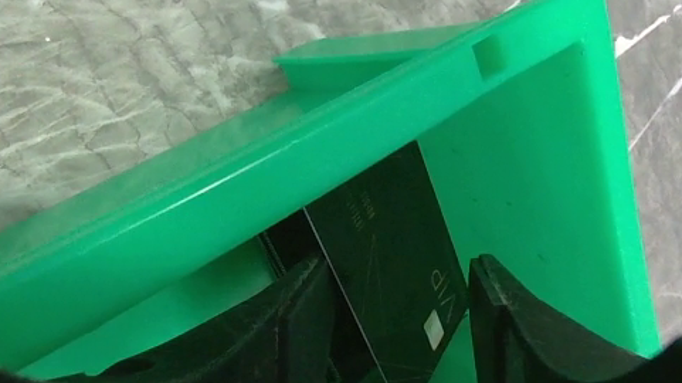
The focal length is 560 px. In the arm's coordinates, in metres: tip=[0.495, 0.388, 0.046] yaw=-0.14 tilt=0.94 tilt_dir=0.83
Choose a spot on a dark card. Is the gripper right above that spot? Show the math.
Dark card: pixel (392, 263)
Spot straight below the gripper: (377, 245)
Offset right in the picture ≈ 0.006 m
Offset up in the picture ≈ -0.006 m
Picture right, in the arm's axes = (cos(yaw), sin(yaw)) = (cos(-0.14), sin(-0.14)) = (0.990, -0.140)
Picture up, in the arm's axes = (-sin(yaw), cos(yaw)) = (0.140, 0.990)
Move = offset right × picture right + offset up × picture up = 0.006 × (0.990, -0.140) + (-0.006) × (0.140, 0.990) = (0.005, -0.007) m
Goal = tip + move = (0.495, 0.388) + (0.005, -0.007) = (0.500, 0.381) m
Length of the move = √(0.005² + (-0.007)²) = 0.009 m
Lined up (within 0.02 m)? 0.009 < 0.02, so yes
